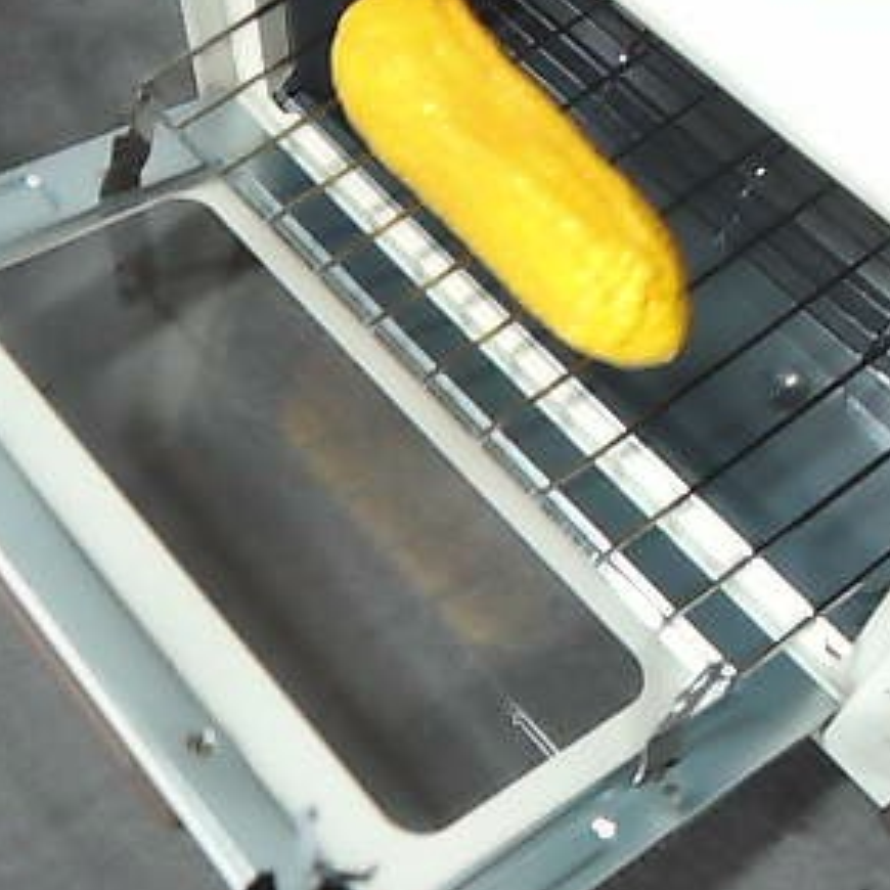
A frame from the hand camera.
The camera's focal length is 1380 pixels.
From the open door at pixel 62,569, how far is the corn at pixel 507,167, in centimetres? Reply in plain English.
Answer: The segment joining the open door at pixel 62,569 and the corn at pixel 507,167 has a length of 15.2 cm.
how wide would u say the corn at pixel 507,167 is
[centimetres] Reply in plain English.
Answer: For the corn at pixel 507,167, the width is 4.1 cm.
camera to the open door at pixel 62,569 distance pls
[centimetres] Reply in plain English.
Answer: The depth at the open door at pixel 62,569 is 34.6 cm.
